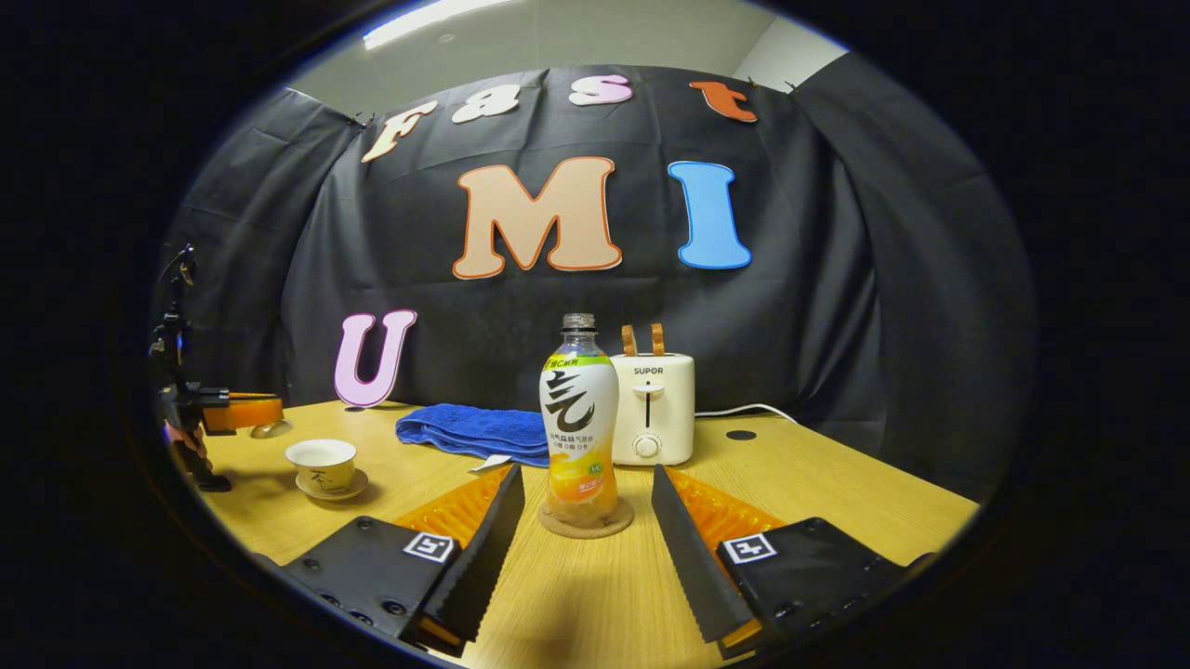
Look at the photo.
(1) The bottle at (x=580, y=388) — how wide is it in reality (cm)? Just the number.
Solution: 5.5
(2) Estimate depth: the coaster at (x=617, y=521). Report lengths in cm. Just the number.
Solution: 24.3
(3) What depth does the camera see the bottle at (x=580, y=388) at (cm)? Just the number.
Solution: 20.9
